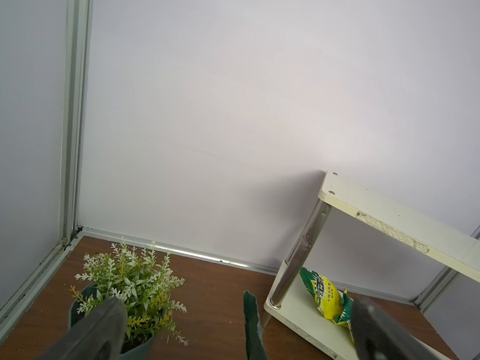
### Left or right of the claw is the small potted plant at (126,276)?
left

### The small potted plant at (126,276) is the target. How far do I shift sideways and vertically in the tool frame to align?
left by 156mm, down by 197mm

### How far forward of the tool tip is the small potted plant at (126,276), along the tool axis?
approximately 174mm

